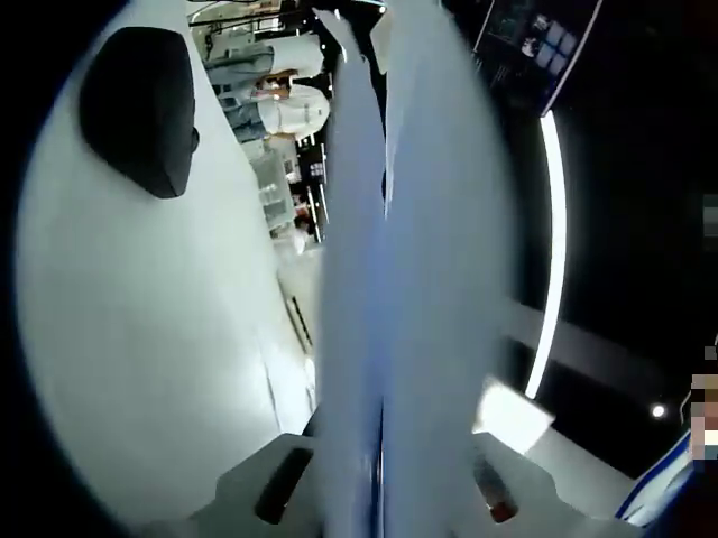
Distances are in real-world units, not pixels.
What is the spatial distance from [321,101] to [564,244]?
227.2 cm

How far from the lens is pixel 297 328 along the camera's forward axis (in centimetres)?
79.8

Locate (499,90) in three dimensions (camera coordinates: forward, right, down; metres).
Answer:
(1.567, 1.191, -1.760)

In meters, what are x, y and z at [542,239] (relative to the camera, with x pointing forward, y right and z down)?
(1.816, 1.544, -0.295)

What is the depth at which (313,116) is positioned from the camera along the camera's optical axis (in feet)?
5.327

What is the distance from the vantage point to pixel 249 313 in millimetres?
242

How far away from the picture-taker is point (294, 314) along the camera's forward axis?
2.641 feet

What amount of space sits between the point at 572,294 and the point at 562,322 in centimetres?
30.8

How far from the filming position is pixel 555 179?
1.237 m

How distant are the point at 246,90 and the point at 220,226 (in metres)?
2.621

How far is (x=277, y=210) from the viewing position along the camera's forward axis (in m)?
1.032

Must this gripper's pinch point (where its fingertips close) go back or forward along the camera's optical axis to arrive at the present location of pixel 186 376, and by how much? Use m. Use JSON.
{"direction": "back", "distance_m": 0.050}

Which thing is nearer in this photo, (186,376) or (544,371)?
(186,376)

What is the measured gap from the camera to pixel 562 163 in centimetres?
114.4

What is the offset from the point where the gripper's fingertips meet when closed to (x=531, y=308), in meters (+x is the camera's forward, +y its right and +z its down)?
(1.982, 1.629, 0.352)

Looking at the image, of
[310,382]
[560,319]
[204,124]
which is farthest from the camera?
[560,319]

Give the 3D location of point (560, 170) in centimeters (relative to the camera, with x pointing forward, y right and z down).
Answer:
(117.3, 127.5, -69.7)

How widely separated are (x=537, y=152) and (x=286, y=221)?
2098 millimetres

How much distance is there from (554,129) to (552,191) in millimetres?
465

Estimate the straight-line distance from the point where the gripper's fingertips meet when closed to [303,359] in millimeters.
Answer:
638

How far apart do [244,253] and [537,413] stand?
2.992m

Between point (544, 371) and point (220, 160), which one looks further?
point (544, 371)

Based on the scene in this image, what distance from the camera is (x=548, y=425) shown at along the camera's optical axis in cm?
158.3

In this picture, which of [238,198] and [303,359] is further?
[303,359]

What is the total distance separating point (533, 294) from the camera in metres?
2.051

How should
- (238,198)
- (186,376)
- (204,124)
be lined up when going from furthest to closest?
(238,198)
(204,124)
(186,376)

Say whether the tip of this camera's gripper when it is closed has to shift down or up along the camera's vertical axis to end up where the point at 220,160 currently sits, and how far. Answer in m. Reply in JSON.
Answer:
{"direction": "up", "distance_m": 0.203}
